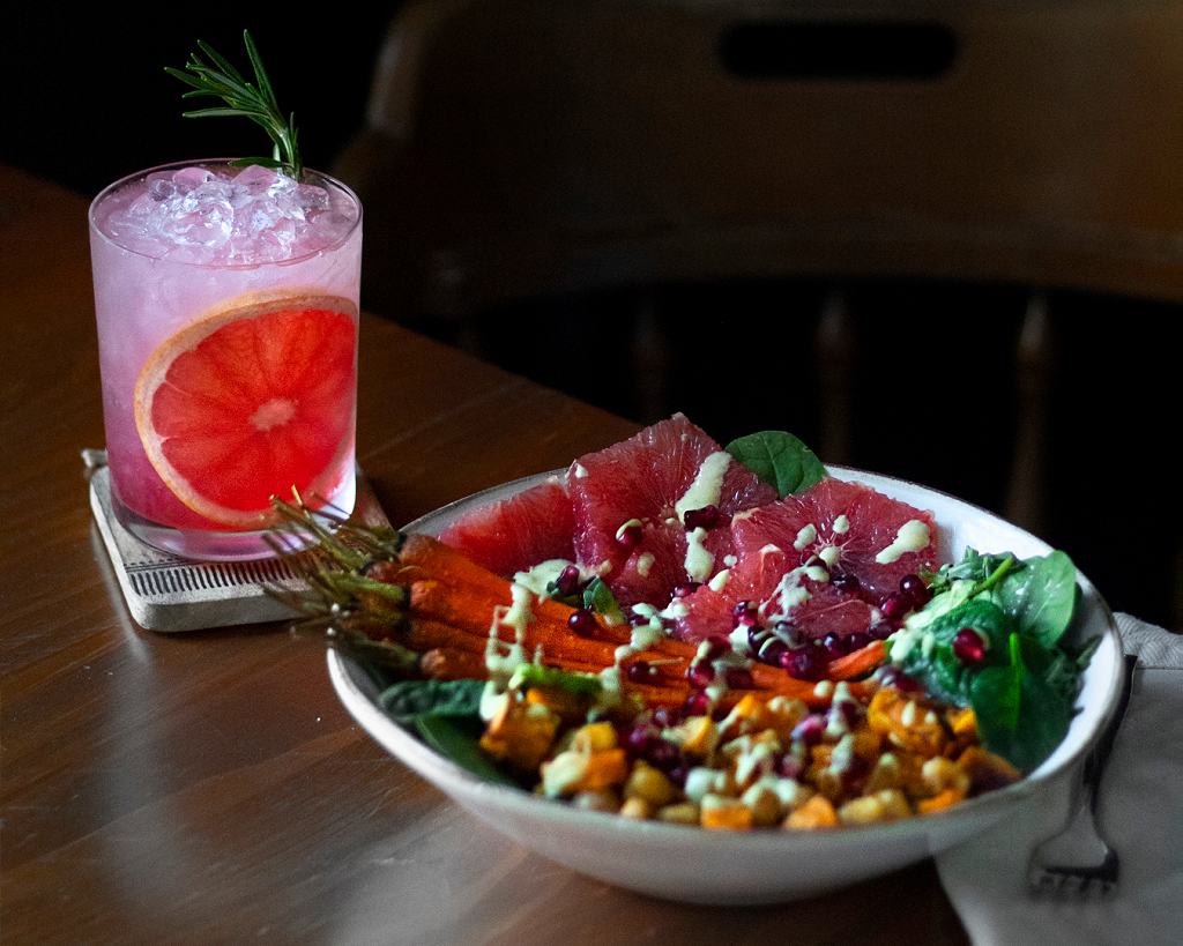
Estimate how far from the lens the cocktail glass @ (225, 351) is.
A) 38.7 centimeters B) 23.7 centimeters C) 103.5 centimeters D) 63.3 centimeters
D

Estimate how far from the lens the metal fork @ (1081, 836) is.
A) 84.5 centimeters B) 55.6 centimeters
B

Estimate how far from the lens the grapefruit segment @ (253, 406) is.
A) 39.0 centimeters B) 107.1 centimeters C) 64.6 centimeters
C

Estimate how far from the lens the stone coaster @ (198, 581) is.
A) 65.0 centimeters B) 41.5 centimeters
A

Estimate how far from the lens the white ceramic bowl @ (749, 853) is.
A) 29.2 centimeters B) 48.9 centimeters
B

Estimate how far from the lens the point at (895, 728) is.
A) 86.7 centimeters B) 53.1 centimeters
B

